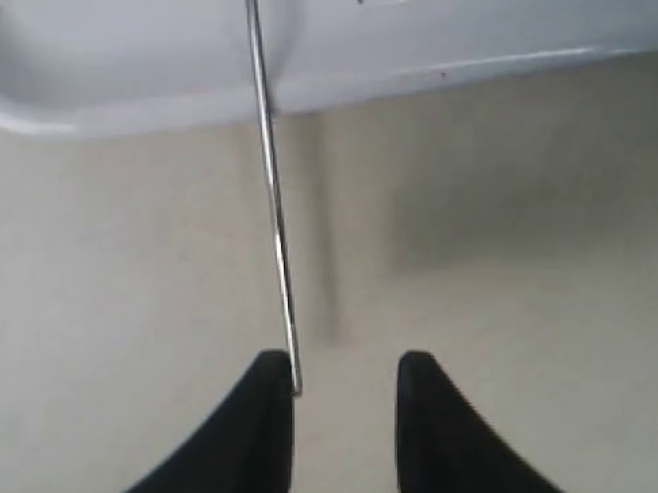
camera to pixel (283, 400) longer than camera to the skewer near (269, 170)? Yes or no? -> no
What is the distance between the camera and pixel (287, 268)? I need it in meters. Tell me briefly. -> The camera is separated from pixel (287, 268) by 0.158 m.
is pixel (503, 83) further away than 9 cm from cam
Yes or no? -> yes
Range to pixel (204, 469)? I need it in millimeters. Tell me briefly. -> The camera is separated from pixel (204, 469) by 79 mm.
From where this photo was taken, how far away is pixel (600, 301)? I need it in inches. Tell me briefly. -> The camera sees pixel (600, 301) at a depth of 7.0 in.
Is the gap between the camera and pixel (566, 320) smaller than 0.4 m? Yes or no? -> yes
